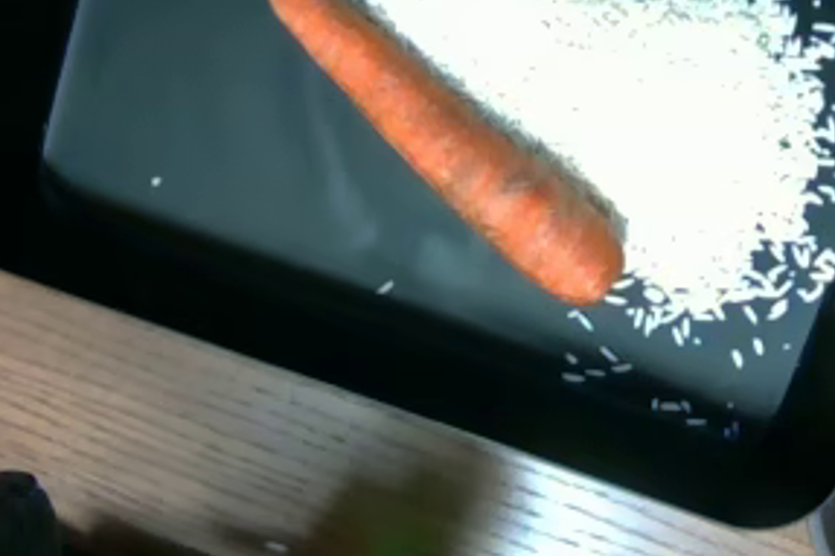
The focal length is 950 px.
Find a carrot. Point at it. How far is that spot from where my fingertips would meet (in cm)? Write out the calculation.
Where the fingertips would meet: pixel (486, 519), depth ~ 9.5 cm
Carrot: pixel (525, 208), depth ~ 26.3 cm
Forward = object depth - fingertip depth = 26.3 - 9.5 = 16.8 cm
Right of the fingertips ~ 0.9 cm
Down from the fingertips ~ -2.7 cm
Straight-line distance = sqrt(forward**2 + right**2 + down**2) = sqrt(16.8**2 + 0.9**2 + (-2.7)**2) = 17.0 cm
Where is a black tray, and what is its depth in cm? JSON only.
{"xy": [176, 251], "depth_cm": 30.3}
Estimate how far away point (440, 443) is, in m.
0.30
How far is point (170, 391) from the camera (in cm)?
31.2
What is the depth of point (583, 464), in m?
0.27
